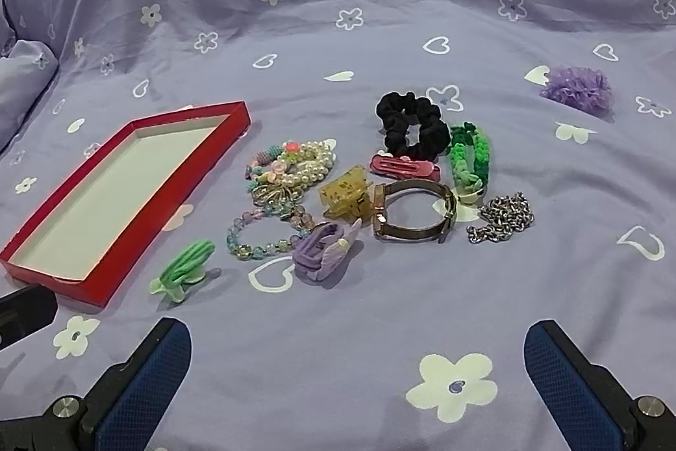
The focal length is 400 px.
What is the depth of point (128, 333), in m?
0.218
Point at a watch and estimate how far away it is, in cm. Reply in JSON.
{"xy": [384, 231], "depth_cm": 27.3}
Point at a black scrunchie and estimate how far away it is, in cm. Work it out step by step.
Location: (399, 110)
Edge pixels: (386, 134), (440, 119)
Apparent span = √((440 − 386)² + (134 − 119)²) = 56 px
True span ≈ 5.1 cm
Depth = focal length × true span ÷ apparent span = 400 × 5.1 ÷ 56 = 36.4 cm
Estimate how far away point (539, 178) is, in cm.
28.8
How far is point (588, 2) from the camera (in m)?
0.444
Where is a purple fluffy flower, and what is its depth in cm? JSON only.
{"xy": [582, 90], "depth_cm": 34.3}
